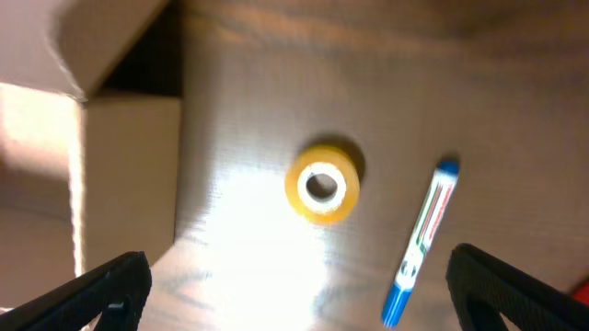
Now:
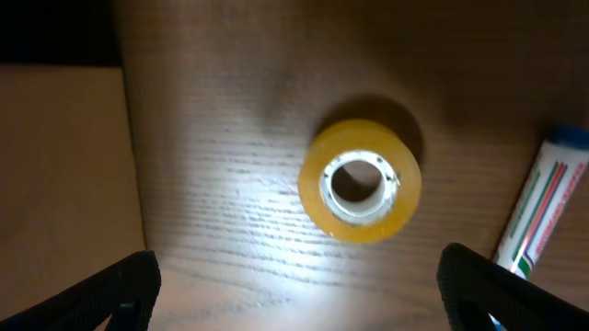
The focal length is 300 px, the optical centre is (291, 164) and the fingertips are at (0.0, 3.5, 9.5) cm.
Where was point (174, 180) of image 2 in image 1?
[203, 174]
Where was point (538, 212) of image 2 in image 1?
[428, 217]
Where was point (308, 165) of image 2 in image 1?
[292, 171]
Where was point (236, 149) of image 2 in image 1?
[247, 157]
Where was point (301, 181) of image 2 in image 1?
[286, 180]
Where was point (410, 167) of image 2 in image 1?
[353, 180]
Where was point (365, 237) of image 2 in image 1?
[323, 222]
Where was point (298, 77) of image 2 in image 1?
[292, 117]
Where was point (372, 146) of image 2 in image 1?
[332, 163]
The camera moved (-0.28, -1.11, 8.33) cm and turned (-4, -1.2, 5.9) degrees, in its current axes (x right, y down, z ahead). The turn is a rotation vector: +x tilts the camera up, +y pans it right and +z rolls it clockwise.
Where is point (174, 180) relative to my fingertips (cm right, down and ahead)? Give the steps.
Same point in image 1: (203, 174)
Lens distortion: small
Without the rotation = (203, 174) rotated by (4, 1.2, -5.9) degrees = (210, 162)
Shift in x = 210 - 174 = 36 px
Pixels from centre = 210 - 291 = -81 px
Depth = (focal length * move right - pixels from centre * move ahead) / shift = (300 * (-0.28) - (-81) * 8.33) / 36 = (-84 - (-674.73)) / 36 = 590.73 / 36 = 16.4 cm
Right of the camera = (x - centre x) * depth / focal length = (174 - 291) * 16.4 / 300 = -6.4 cm
Down from the camera = (y - centre y) * depth / focal length = (180 - 164) * 16.4 / 300 = 0.9 cm
Offset = (right, down, depth) - fingertips = (-6.4, 0.9, 16.4) - (0.0, 3.5, 9.5) = (-6.4, -2.6, 6.9) cm
If I closed now, would that point be between the fingertips? no
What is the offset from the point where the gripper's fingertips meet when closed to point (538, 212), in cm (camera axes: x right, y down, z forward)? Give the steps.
Same point in image 1: (428, 217)
Lens distortion: small
Without the rotation = (428, 217) rotated by (4, 1.2, -5.9) degrees = (438, 181)
Shift in x = 438 - 538 = -100 px
Pixels from centre = 438 - 291 = 147 px
Depth = (focal length * move right - pixels from centre * move ahead) / shift = (300 * (-0.28) - 147 * 8.33) / (-100) = (-84 - 1224.51) / (-100) = -1308.51 / (-100) = 13.1 cm
Right of the camera: about 11.0 cm
Down from the camera: about 2.1 cm
Offset = (right, down, depth) - fingertips = (11.0, 2.1, 13.1) - (0.0, 3.5, 9.5) = (11.0, -1.4, 3.6) cm
If I closed now, would that point be between the fingertips? no
